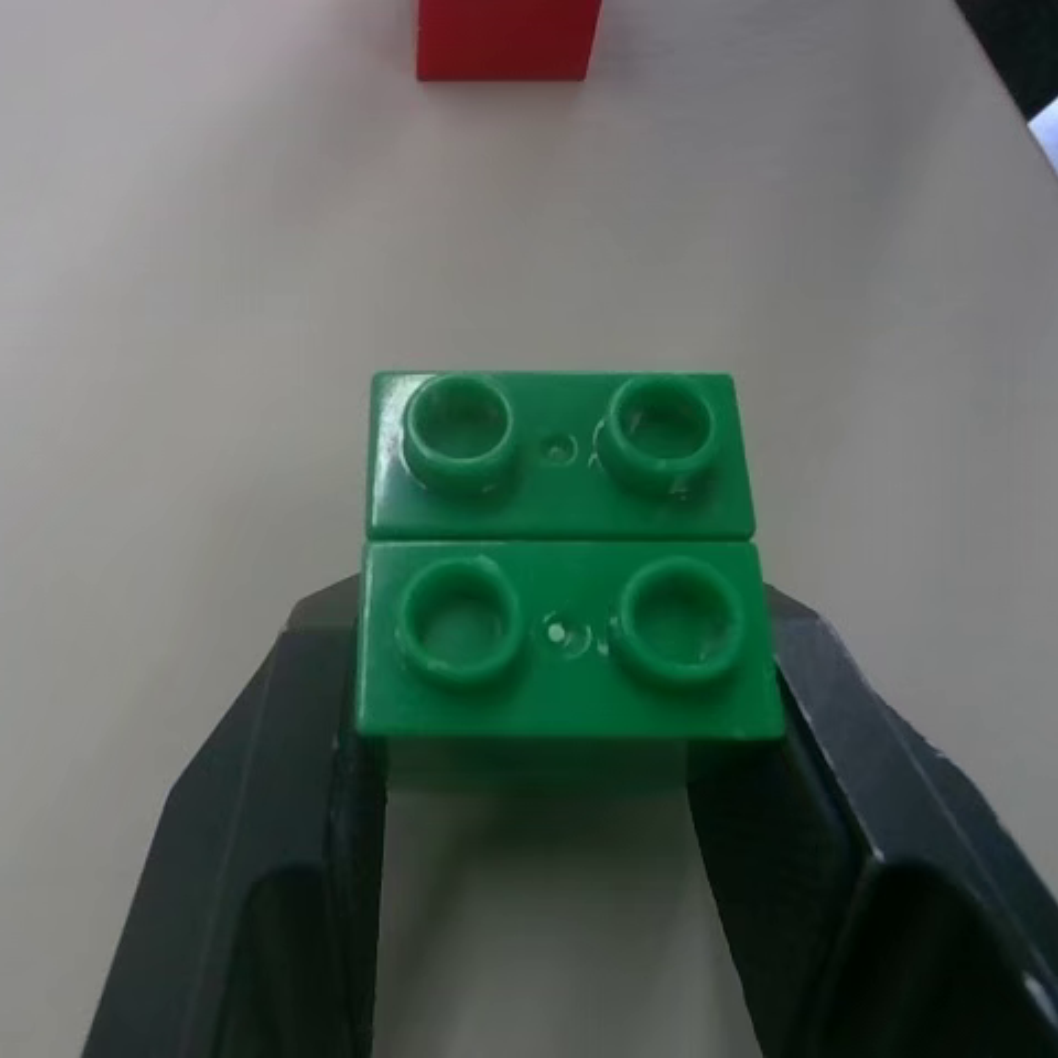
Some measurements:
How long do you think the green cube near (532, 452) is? 34 millimeters
